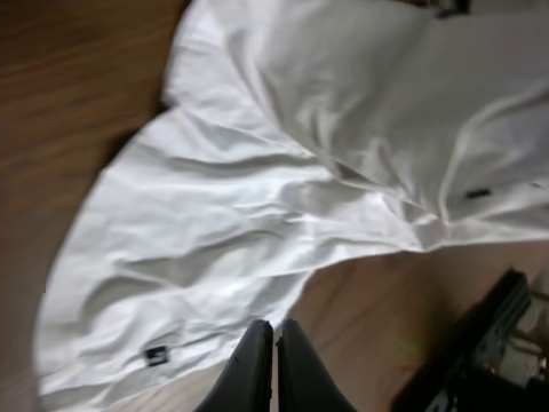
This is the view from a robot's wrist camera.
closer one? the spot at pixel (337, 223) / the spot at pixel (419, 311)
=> spot at pixel (337, 223)
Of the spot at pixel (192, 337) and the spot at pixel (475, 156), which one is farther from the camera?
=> spot at pixel (192, 337)
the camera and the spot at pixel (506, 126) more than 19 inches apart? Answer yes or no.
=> no
